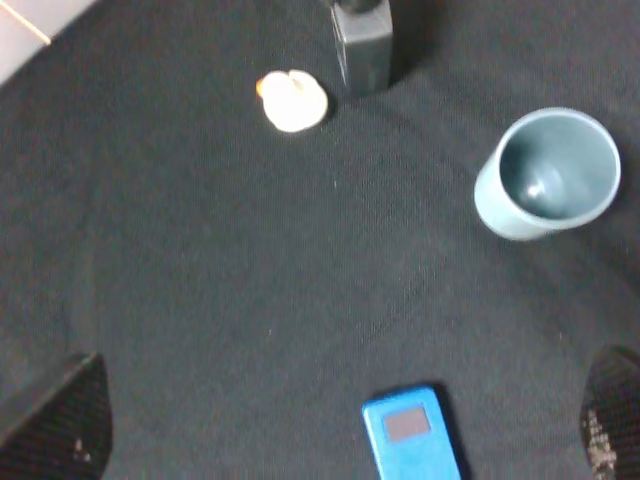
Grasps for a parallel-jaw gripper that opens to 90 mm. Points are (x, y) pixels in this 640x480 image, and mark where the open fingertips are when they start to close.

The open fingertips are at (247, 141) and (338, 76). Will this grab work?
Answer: No

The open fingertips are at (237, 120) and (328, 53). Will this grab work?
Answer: No

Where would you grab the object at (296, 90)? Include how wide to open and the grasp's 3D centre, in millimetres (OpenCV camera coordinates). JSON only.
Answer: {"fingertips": [[265, 60], [324, 154]], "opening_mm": 89, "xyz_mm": [-19, -100, 470]}

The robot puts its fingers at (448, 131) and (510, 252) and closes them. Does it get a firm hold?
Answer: No

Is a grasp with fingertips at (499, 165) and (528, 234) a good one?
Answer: No

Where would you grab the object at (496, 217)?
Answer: [[486, 142], [567, 242]]

